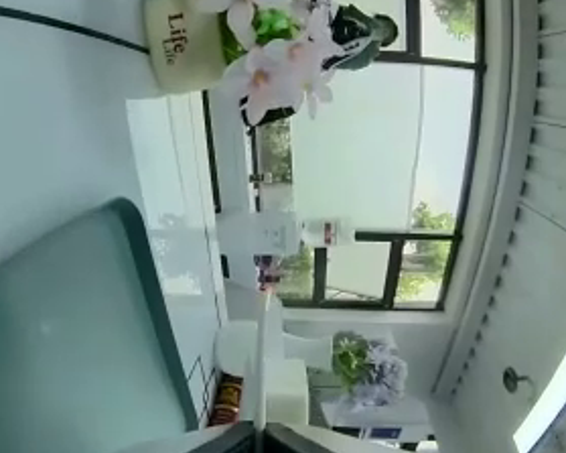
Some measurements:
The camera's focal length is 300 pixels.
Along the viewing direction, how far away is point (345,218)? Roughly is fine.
Around 2633 mm.
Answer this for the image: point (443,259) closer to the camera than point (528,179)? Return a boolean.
False
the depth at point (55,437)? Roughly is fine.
Around 135 mm.
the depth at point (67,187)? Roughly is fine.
Around 182 mm.
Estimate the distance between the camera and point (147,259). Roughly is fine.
Around 261 mm.
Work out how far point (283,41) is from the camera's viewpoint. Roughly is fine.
Around 261 mm.
